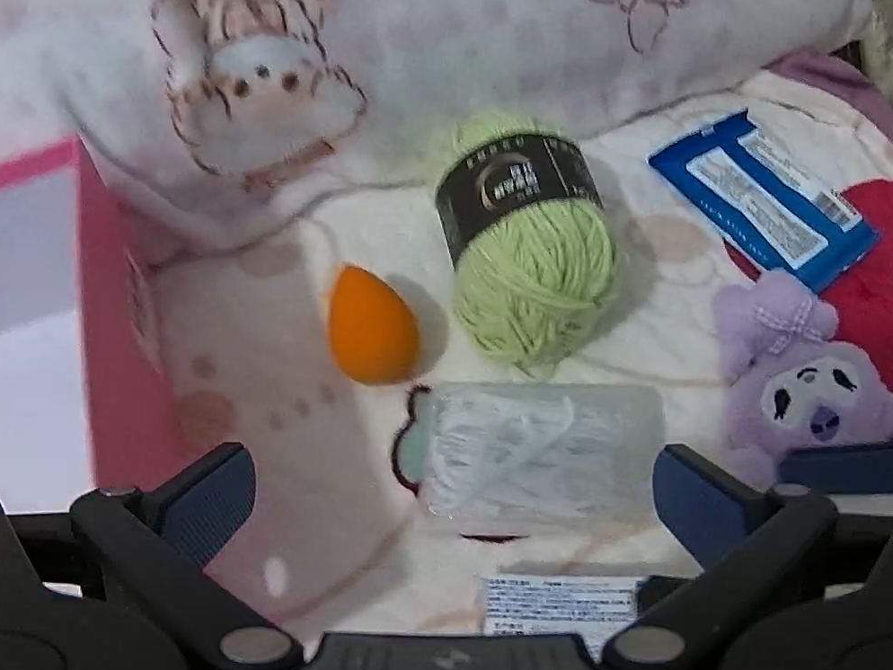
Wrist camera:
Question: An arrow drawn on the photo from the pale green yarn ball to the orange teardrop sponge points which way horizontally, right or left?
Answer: Left

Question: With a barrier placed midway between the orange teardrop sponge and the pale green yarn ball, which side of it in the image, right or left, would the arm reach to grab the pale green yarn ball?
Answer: Right

